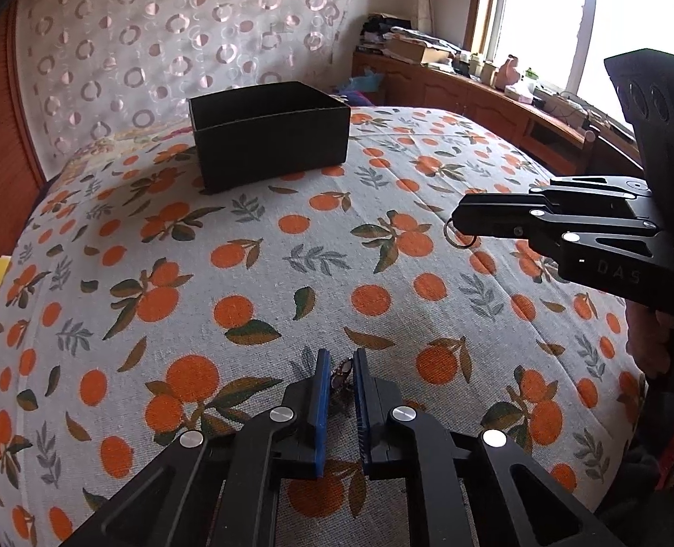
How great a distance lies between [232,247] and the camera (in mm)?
176

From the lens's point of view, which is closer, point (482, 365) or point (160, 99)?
point (482, 365)

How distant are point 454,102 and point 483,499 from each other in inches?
67.16

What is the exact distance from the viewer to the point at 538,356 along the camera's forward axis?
0.14 metres

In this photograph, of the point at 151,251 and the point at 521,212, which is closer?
the point at 521,212

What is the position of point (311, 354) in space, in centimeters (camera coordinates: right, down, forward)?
(-1.2, 3.8, 13.2)

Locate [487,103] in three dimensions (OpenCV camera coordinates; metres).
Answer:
(0.736, -0.854, 1.126)

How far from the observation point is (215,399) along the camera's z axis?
113 millimetres

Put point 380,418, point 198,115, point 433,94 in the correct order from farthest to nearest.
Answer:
point 433,94 > point 198,115 > point 380,418

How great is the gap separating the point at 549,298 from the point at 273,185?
226mm

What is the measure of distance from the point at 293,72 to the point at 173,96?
34.19 inches

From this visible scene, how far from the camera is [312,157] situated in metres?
0.23

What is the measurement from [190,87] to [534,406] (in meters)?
2.20

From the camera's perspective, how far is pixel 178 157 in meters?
0.26

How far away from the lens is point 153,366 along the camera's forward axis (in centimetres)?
11.9

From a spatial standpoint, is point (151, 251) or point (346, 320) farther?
point (151, 251)

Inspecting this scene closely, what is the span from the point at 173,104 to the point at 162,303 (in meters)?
2.06

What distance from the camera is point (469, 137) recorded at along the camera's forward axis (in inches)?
14.10

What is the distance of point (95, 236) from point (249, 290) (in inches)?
6.23

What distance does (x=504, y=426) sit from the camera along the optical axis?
10.9cm

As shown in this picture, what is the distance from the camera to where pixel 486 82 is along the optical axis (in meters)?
1.29

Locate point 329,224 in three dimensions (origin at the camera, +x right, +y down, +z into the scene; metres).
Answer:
(-0.005, -0.033, 0.195)

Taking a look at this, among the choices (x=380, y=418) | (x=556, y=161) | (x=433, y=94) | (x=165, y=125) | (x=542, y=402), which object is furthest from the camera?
(x=433, y=94)
